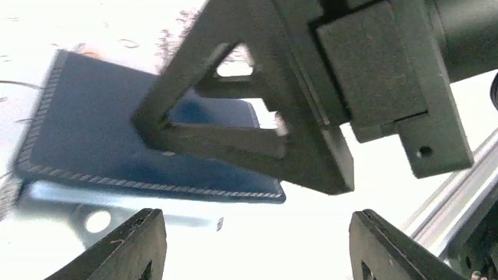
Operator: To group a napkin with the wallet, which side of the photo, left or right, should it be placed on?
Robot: Left.
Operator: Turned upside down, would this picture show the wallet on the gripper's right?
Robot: Yes.
